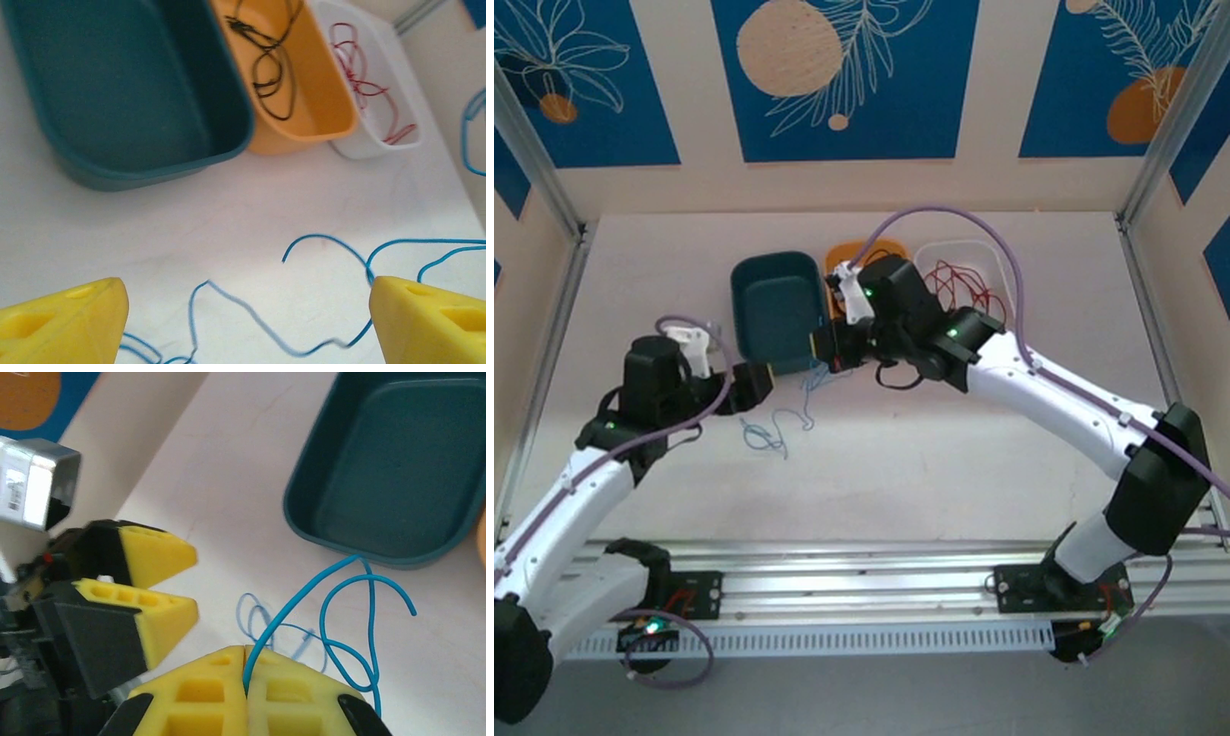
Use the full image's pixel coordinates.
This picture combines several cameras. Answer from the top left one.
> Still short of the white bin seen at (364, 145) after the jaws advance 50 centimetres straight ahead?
No.
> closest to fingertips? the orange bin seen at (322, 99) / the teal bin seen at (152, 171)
It would be the teal bin.
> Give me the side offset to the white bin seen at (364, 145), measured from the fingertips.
15.3 centimetres to the right.
